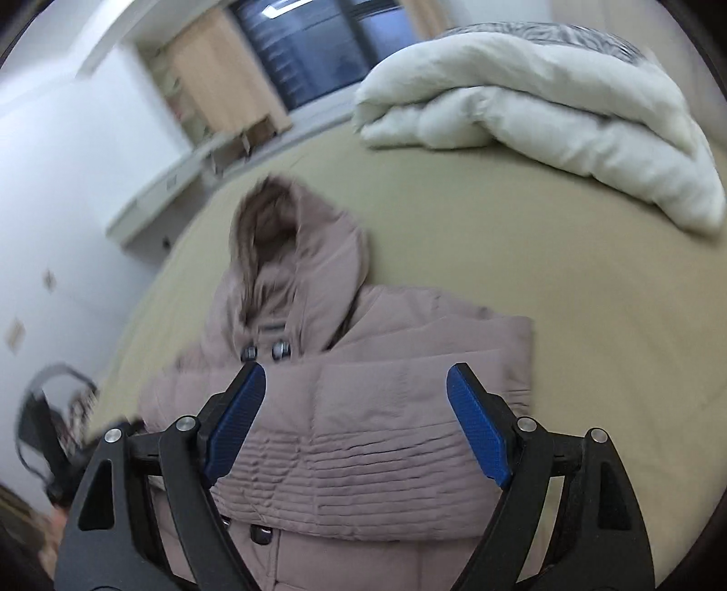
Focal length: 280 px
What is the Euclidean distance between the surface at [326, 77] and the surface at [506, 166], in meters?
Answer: About 2.75m, straight-line.
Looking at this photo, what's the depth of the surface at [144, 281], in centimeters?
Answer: It's 180cm away.
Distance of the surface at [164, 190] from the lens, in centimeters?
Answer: Close to 161cm.
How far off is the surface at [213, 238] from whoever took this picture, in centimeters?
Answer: Roughly 74cm from the viewpoint.
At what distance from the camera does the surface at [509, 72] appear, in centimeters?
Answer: The depth is 29cm.
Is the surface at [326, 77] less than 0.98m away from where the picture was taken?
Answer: No
